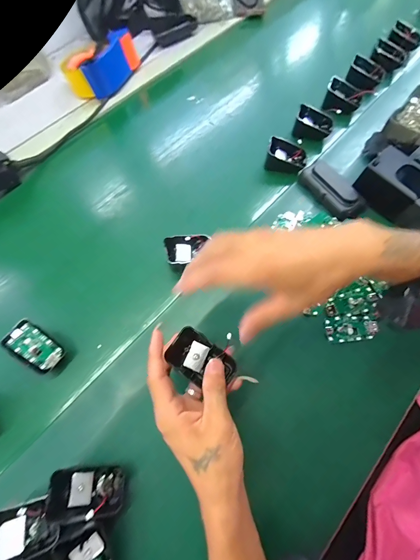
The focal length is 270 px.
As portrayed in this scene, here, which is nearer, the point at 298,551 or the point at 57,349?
the point at 298,551

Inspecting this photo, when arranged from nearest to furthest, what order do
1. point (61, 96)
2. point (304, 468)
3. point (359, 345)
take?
point (304, 468) → point (359, 345) → point (61, 96)

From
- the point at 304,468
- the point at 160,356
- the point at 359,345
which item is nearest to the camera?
the point at 160,356

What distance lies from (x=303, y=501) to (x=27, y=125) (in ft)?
2.764

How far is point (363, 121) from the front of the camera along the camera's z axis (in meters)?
0.503

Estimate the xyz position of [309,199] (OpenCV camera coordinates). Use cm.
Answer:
(16.0, -13.0, 43.4)

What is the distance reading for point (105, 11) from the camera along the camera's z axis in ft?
2.190

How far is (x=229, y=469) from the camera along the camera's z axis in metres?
0.226

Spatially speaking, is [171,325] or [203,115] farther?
[203,115]

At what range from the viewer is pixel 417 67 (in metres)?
0.568

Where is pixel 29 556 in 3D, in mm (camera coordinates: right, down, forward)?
(-169, 258, 252)

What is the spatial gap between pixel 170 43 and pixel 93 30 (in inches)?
7.68

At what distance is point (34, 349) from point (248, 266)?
0.958 feet

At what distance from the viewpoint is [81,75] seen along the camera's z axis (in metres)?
0.522

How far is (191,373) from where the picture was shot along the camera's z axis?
28.3cm

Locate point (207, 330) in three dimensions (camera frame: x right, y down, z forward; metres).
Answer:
(-0.003, 0.068, 0.363)

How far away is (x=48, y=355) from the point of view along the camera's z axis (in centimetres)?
34.1

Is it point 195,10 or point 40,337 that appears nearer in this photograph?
point 40,337

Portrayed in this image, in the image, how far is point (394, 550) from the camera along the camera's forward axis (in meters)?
0.312

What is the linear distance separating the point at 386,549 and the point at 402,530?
32mm

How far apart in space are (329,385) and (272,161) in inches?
13.65

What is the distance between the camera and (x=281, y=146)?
455mm

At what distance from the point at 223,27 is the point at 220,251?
74.5 cm
